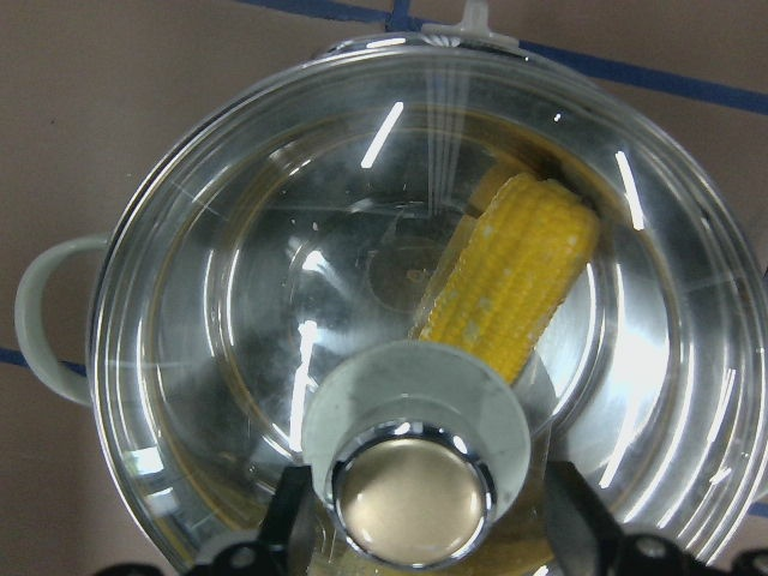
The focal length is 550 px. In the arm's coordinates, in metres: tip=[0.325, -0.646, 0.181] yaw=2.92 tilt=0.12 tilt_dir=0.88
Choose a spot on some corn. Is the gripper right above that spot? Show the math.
Corn: pixel (532, 243)
Going straight down, the gripper lands at: (428, 492)
Offset right in the picture ≈ 0.044 m
Offset up in the picture ≈ 0.061 m
Picture right, in the arm's axes = (cos(yaw), sin(yaw)) = (cos(2.92), sin(2.92)) = (-0.976, 0.220)
Picture up, in the arm's axes = (-sin(yaw), cos(yaw)) = (-0.220, -0.976)
Move = offset right × picture right + offset up × picture up = 0.044 × (-0.976, 0.220) + 0.061 × (-0.220, -0.976) = (-0.056, -0.050) m
Goal = tip + move = (0.325, -0.646) + (-0.056, -0.050) = (0.269, -0.696) m
Distance to move = √((-0.056)² + (-0.050)²) = 0.075 m
Lined up (within 0.02 m)? 0.075 ≥ 0.02, so no
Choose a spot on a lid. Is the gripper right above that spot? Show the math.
Lid: pixel (276, 251)
Going straight down, the gripper lands at: (428, 492)
Offset right in the picture ≈ -0.074 m
Offset up in the picture ≈ 0.052 m
Picture right, in the arm's axes = (cos(yaw), sin(yaw)) = (cos(2.92), sin(2.92)) = (-0.976, 0.220)
Picture up, in the arm's axes = (-sin(yaw), cos(yaw)) = (-0.220, -0.976)
Move = offset right × picture right + offset up × picture up = -0.074 × (-0.976, 0.220) + 0.052 × (-0.220, -0.976) = (0.061, -0.067) m
Goal = tip + move = (0.325, -0.646) + (0.061, -0.067) = (0.386, -0.713) m
Distance to move = √(0.061² + (-0.067)²) = 0.091 m
Lined up (within 0.02 m)? 0.091 ≥ 0.02, so no
